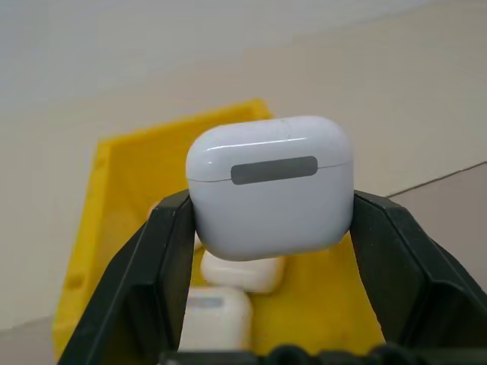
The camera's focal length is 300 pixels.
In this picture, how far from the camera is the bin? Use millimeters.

Maybe 197 millimeters.

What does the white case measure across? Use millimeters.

I'd say 49 millimeters.

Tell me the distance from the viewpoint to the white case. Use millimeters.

It's 87 millimeters away.

